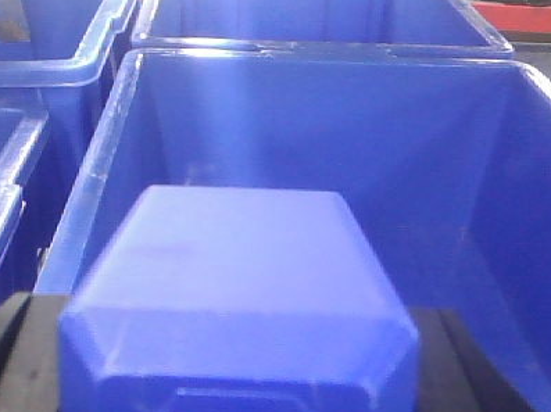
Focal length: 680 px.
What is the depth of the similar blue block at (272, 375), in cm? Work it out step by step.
Actual span ≈ 3.9 cm
Edges: (61, 375), (415, 375)
Apparent span = 415 - 61 = 354 px
Depth = focal length × actual span / apparent span = 680 × 3.9 / 354 = 7.5 cm
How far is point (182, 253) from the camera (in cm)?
9.3
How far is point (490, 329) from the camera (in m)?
0.54
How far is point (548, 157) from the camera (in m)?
0.52
